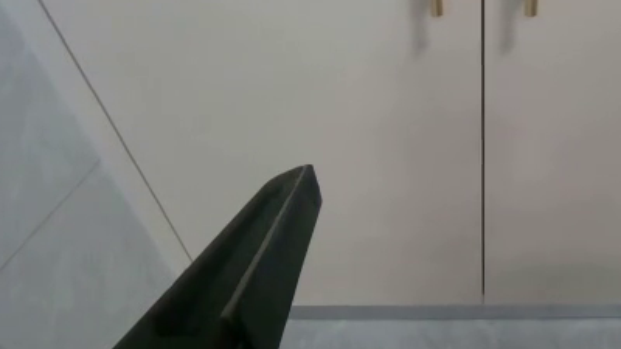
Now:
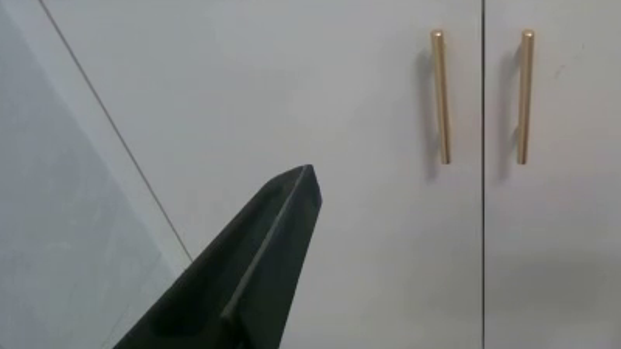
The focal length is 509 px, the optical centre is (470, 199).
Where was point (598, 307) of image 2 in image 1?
[617, 231]
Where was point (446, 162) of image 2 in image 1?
[437, 14]
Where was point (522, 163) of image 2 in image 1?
[531, 16]
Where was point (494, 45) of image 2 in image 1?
out of view
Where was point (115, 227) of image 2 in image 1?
[39, 112]
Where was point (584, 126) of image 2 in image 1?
out of view
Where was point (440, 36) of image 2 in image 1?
out of view
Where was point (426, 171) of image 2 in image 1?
[413, 37]
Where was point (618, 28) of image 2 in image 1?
out of view
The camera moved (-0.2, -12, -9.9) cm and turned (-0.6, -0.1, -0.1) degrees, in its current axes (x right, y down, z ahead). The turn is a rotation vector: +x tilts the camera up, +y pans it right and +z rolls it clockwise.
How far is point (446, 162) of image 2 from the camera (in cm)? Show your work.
Match in image 1: (437, 14)
Lens distortion: small
Without the rotation = (437, 14) rotated by (0.6, 0.1, 0.1) degrees = (438, 8)
Shift in y = 8 − 162 = -154 px
Pixels from centre = 8 − 199 = -191 px
Depth = (focal length × move down − pixels from centre × move ahead) / shift = (509 × (-12) − (-191) × (-9.9)) / (-154) = (-6108 − 1890.9) / (-154) = -7998.9 / (-154) = 51.9 cm
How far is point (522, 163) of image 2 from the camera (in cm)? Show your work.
Match in image 1: (531, 16)
Lens distortion: small
Without the rotation = (531, 16) rotated by (0.6, 0.1, 0.1) degrees = (532, 10)
Shift in y = 10 − 163 = -153 px
Pixels from centre = 10 − 199 = -189 px
Depth = (focal length × move down − pixels from centre × move ahead) / shift = (509 × (-12) − (-189) × (-9.9)) / (-153) = (-6108 − 1871.1) / (-153) = -7979.1 / (-153) = 52.2 cm
